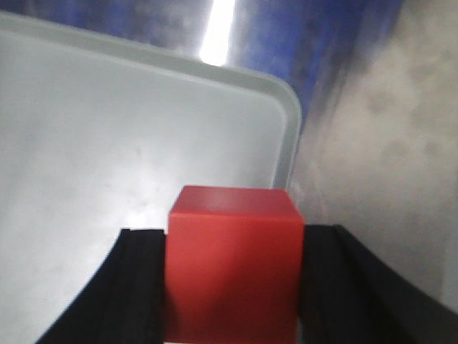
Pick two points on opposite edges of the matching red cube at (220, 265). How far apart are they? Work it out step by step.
True size ≈ 3.4 cm
Edges: (165, 263), (300, 270)
Size in the image = √((300 − 165)² + (270 − 263)²) = 135 px
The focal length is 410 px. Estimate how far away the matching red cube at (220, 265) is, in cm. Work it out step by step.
Depth = focal length × true size / size in the image = 410 × 3.4 / 135 = 10.3 cm
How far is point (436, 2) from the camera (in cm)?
36.3
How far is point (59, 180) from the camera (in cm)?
31.3
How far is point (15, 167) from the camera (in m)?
0.314
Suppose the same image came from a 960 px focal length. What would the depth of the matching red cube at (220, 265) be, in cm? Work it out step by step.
Depth = focal length × true size / size in the image = 960 × 3.4 / 135 = 24.2 cm
